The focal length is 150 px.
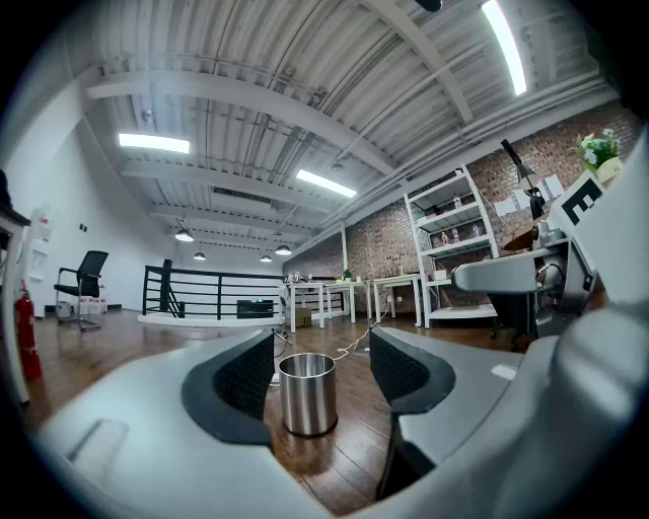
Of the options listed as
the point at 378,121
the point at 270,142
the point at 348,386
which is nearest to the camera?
the point at 348,386

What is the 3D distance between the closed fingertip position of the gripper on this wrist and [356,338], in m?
1.879

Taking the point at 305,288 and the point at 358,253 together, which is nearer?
the point at 305,288

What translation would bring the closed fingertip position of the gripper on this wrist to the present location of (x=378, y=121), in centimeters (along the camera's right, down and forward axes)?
(74.5, -190.6, 152.2)

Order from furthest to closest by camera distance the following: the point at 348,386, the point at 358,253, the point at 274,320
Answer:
1. the point at 358,253
2. the point at 274,320
3. the point at 348,386

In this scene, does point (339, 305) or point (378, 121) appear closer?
point (378, 121)

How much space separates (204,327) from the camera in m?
1.964

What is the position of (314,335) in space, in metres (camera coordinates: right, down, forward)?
(-0.125, 1.084, 1.924)

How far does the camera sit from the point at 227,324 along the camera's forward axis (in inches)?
90.04

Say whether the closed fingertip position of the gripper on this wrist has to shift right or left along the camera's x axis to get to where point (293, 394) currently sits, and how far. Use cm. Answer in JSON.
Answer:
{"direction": "left", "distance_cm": 10.7}

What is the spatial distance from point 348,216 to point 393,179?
5.652 feet

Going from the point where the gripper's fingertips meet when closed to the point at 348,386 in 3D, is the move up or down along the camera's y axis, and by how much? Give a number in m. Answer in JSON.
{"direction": "down", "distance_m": 0.727}

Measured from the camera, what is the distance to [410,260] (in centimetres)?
257.5

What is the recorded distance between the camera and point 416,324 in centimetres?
185.0

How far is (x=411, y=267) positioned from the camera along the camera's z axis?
2542mm

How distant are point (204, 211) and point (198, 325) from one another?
319.5 centimetres

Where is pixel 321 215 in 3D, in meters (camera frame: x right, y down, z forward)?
(-0.064, -1.214, 4.548)

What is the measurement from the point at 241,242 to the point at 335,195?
4214mm

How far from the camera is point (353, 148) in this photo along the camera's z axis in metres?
1.999

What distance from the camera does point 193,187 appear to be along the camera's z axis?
2.684 metres

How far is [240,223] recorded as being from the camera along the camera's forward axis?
419.9cm

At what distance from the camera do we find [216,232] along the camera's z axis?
16.717ft

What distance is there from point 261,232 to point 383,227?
441.5cm

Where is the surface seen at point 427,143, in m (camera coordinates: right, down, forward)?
(1.847, -2.003, 2.049)

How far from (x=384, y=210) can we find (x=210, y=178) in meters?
3.648

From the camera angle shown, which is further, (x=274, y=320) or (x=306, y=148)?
(x=274, y=320)

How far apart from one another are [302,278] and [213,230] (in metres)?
4.676
